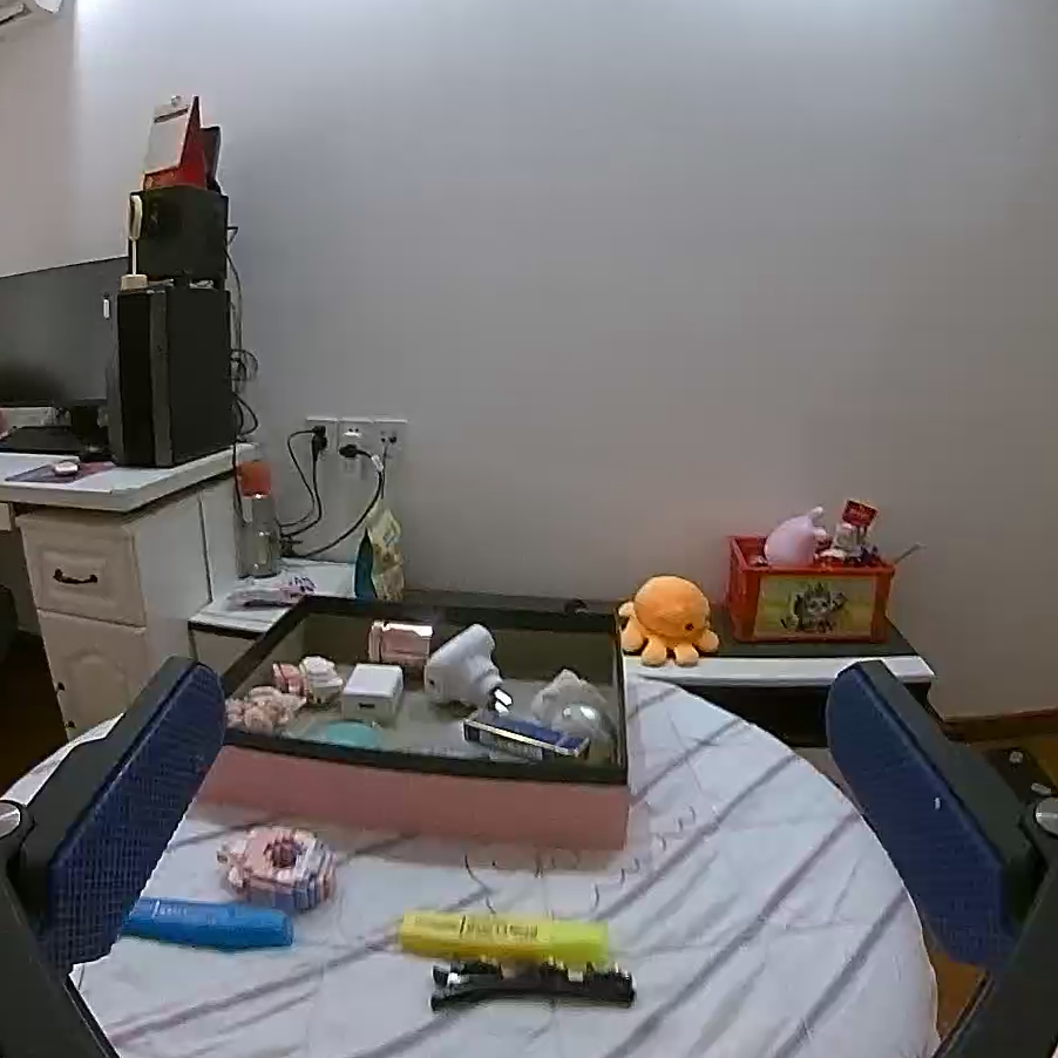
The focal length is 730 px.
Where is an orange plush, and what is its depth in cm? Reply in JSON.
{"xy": [667, 618], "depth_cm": 129.5}
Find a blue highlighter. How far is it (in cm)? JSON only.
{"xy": [212, 926], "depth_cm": 27.8}
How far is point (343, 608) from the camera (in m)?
0.616
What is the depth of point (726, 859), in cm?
35.8
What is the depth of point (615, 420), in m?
1.545
